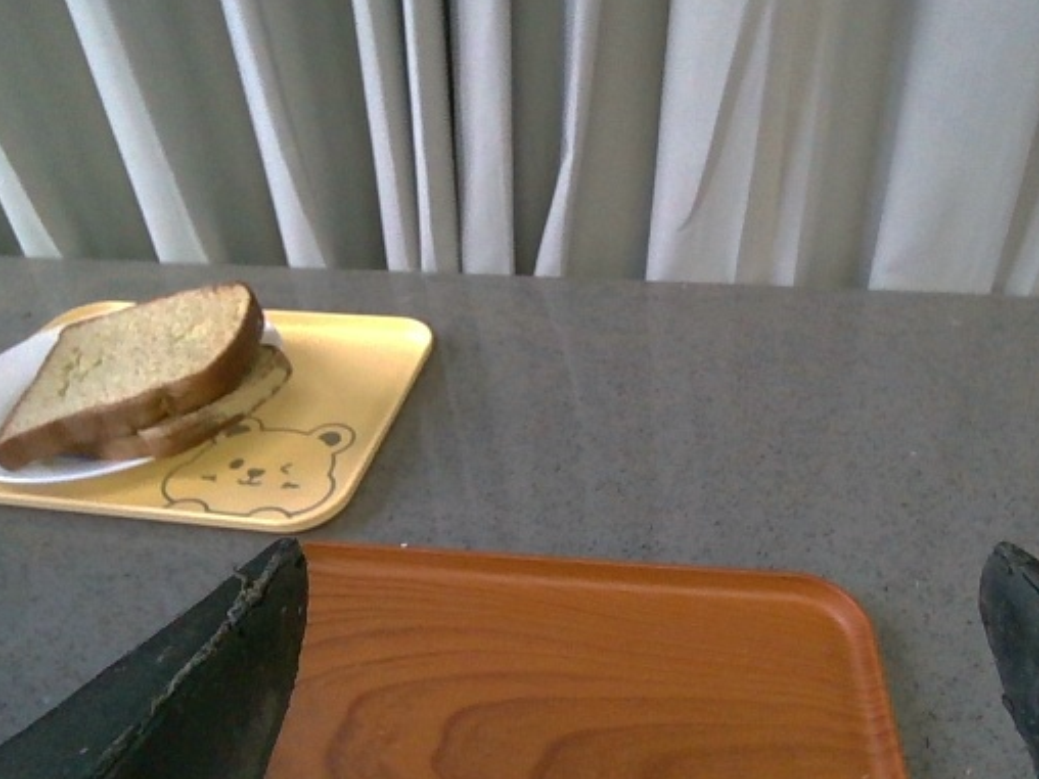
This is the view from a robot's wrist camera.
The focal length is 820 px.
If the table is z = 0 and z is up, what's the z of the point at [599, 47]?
187 mm
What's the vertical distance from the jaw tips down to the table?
239 mm
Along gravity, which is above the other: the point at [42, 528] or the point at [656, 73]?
The point at [656, 73]
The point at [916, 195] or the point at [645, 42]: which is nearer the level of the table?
The point at [916, 195]
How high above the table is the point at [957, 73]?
177 mm
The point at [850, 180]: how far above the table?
87 mm
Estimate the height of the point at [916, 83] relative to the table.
166 mm
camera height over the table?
314 mm
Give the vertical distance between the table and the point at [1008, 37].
202 mm
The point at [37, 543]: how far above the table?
0 mm
